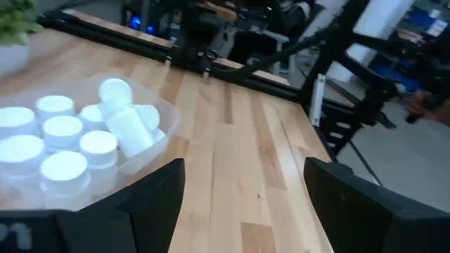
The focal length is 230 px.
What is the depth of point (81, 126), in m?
0.25
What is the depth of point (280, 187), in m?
0.39
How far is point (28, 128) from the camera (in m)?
0.23
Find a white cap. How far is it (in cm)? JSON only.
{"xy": [63, 127], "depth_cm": 23.9}
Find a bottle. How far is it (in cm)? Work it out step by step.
Position in the image: (122, 119)
Edges: (106, 124), (136, 110)
Size in pixels = √((136 − 106)² + (124 − 110)²) = 33 px
Physical size ≈ 3.7 cm
Depth = focal length × physical size / size in pixels = 230 × 3.7 / 33 = 25.8 cm
